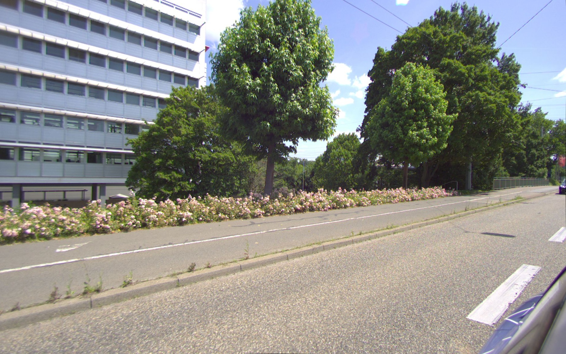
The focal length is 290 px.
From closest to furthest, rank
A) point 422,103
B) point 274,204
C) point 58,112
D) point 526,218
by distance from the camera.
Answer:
point 274,204, point 526,218, point 422,103, point 58,112

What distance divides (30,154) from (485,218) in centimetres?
3641

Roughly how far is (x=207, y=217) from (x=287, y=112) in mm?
4148

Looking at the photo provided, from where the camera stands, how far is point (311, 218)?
29.4 ft

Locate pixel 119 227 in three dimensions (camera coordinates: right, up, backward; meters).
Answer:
(-3.65, -1.19, -6.70)

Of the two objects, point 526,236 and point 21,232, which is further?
point 526,236

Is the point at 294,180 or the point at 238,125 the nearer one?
the point at 238,125

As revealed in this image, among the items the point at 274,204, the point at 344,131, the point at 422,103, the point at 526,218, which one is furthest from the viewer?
the point at 344,131

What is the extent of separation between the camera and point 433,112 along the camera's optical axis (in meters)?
17.2

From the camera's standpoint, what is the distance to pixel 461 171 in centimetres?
2680

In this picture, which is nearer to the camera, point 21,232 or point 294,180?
point 21,232

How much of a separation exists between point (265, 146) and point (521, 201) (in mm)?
15634

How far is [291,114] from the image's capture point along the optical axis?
9.85 metres

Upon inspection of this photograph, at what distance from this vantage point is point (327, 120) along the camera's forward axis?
1041 cm

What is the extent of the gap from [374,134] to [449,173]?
14.1 m

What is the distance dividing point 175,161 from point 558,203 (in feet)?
75.9

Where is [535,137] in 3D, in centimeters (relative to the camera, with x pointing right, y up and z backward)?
(4856, 654, -5543)

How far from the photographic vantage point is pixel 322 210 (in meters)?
10.9

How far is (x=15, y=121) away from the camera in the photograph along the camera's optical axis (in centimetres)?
2765

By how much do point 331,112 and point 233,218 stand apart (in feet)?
17.4

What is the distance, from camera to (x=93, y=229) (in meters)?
6.40

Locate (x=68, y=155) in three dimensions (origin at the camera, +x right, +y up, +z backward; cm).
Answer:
(-2182, 184, -3035)

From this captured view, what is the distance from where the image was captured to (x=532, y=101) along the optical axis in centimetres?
2373
